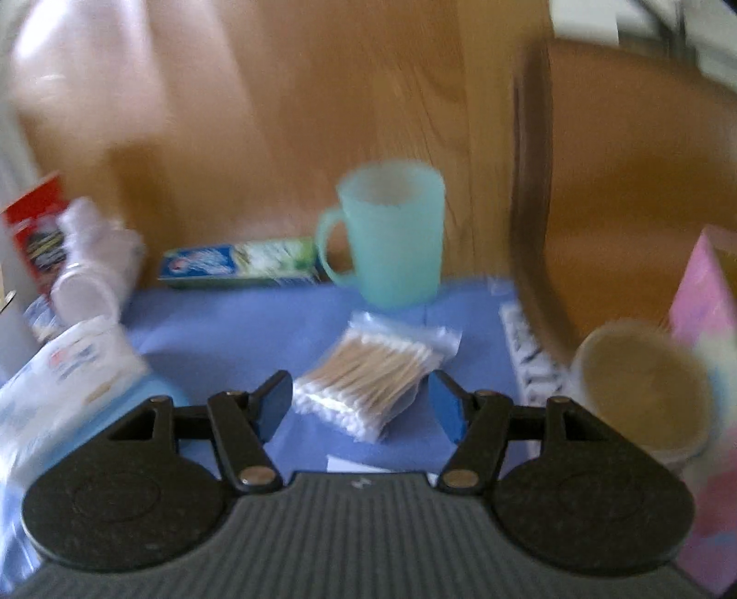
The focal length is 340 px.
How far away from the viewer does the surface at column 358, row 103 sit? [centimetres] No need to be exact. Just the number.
28
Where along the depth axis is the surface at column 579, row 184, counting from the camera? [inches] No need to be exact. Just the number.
10
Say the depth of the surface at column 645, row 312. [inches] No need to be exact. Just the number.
9
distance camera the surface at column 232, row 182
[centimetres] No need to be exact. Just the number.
35
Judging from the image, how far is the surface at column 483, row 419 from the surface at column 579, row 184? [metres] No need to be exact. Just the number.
0.28
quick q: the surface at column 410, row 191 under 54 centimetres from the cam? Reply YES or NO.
YES.
